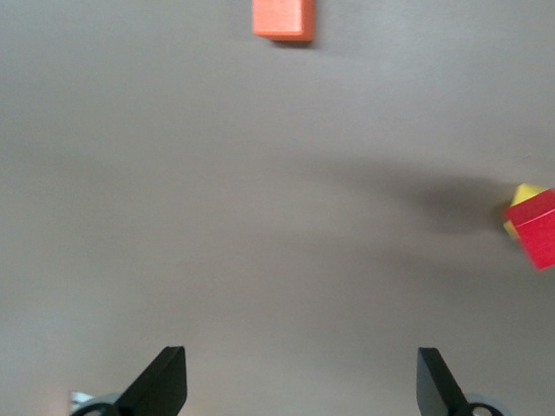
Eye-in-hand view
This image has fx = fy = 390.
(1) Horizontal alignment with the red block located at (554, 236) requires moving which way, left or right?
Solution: Right
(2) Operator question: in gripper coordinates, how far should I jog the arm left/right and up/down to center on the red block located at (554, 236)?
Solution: 20.4 cm right and 2.3 cm up
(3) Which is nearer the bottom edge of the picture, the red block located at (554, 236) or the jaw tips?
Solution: The jaw tips
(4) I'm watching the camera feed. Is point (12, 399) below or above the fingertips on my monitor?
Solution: Below
